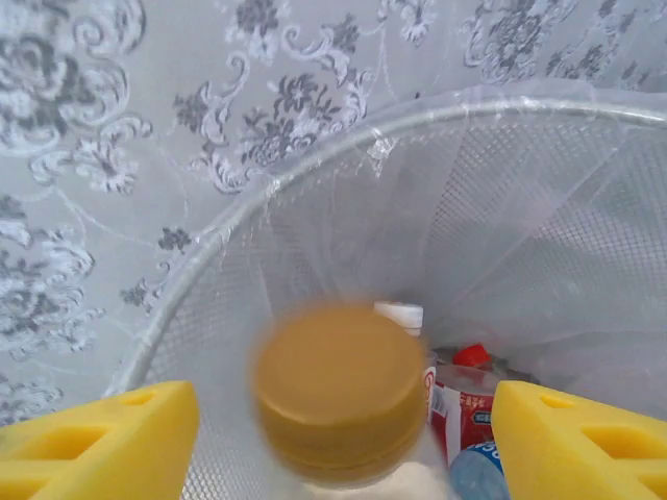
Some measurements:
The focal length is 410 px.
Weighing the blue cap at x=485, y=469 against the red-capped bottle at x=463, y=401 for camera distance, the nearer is the blue cap.
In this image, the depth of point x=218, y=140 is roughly 137 mm.
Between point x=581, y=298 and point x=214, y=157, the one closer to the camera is point x=214, y=157.
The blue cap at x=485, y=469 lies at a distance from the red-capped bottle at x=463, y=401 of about 46 mm.
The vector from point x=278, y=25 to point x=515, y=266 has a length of 187 mm.
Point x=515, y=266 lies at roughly 240 mm from the camera.
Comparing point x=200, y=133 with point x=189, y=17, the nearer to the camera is point x=189, y=17.
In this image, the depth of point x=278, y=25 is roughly 119 mm.
